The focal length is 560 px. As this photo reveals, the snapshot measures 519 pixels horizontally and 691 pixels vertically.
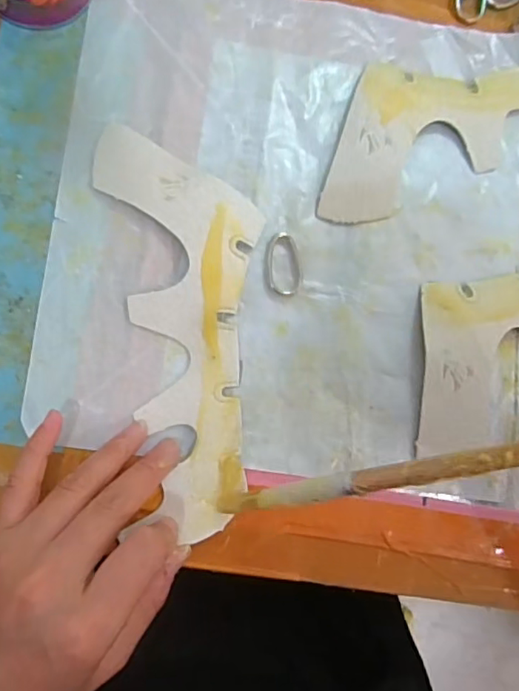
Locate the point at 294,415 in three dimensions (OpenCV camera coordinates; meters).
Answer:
(0.016, 0.037, 0.297)

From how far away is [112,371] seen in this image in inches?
10.87

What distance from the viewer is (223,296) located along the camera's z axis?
0.291 metres

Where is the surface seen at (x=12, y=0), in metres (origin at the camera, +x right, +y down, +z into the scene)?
(-0.130, -0.180, 0.281)

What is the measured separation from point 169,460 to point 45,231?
0.441 ft

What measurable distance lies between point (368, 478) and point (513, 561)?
126mm

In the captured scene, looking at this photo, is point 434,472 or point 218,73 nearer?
point 434,472

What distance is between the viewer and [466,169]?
1.131ft

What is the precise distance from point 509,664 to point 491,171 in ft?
3.633

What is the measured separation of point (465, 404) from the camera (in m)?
0.313

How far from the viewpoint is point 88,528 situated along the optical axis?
0.735 ft

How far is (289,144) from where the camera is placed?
1.055 feet

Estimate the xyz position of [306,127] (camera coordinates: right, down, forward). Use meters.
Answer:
(0.023, -0.121, 0.326)

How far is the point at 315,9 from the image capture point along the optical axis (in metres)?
0.342

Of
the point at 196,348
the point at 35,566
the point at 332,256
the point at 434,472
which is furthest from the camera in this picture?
the point at 332,256

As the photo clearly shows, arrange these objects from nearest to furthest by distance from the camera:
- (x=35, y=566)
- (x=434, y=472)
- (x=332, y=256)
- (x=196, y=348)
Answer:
1. (x=35, y=566)
2. (x=434, y=472)
3. (x=196, y=348)
4. (x=332, y=256)

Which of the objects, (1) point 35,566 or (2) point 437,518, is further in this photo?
(2) point 437,518

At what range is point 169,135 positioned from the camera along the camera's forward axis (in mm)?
305

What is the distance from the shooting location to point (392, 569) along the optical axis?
29.9 cm

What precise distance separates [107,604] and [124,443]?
0.075 metres

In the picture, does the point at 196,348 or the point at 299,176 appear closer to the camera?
the point at 196,348

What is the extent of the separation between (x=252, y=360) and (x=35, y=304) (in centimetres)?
11.7

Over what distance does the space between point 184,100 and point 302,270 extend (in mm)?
114
